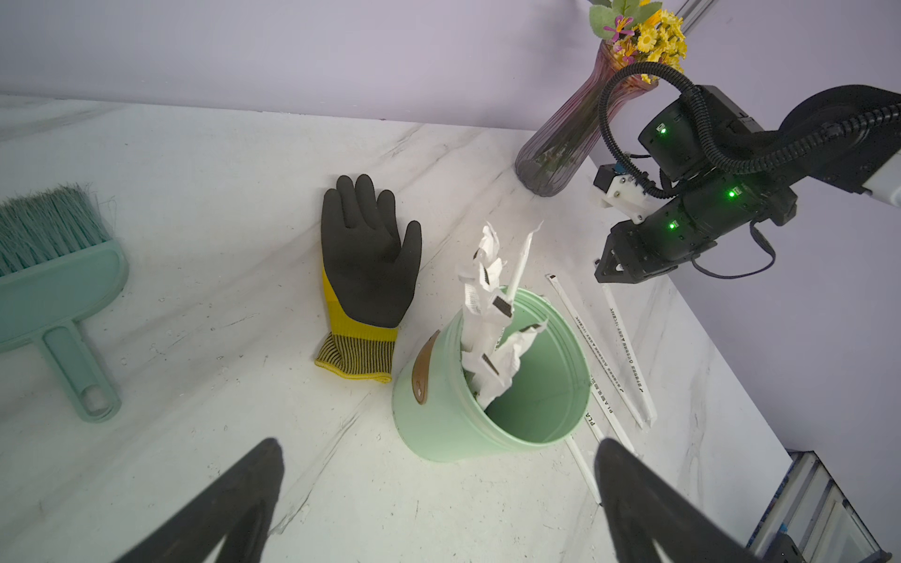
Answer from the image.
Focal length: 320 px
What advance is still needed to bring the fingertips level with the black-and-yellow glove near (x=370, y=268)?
26.2 cm along the approach axis.
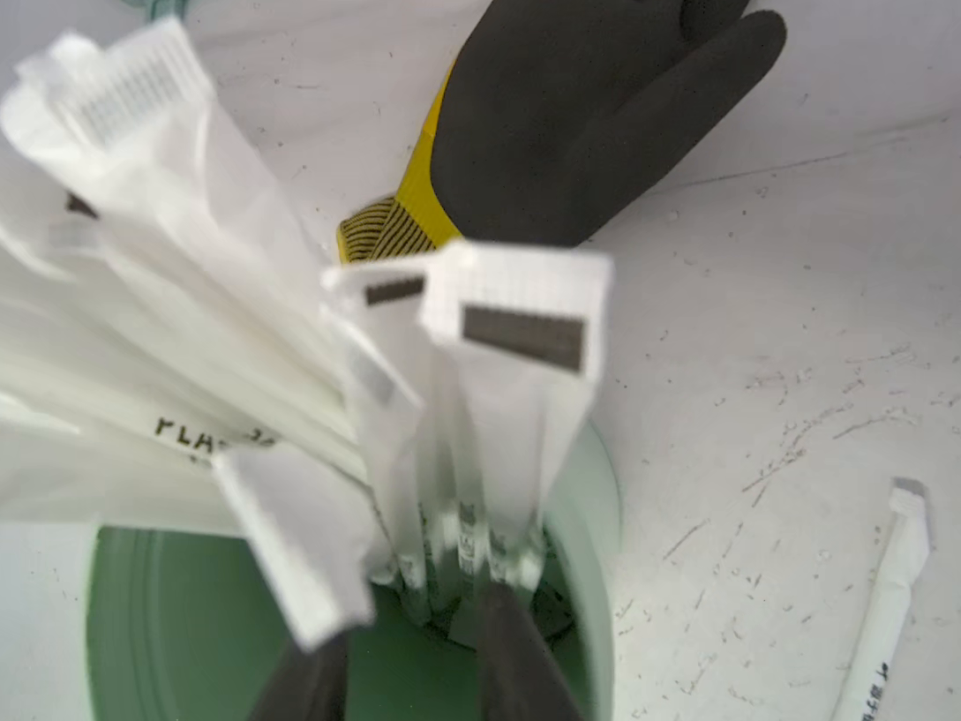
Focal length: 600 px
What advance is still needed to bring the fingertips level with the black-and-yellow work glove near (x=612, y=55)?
19.2 cm along the approach axis.
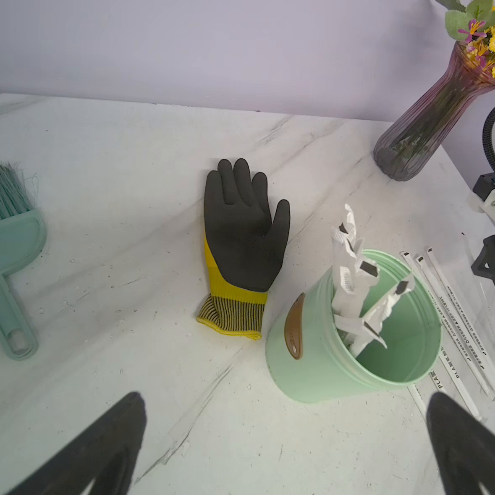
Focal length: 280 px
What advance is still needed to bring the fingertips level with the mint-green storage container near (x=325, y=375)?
9.6 cm along the approach axis.
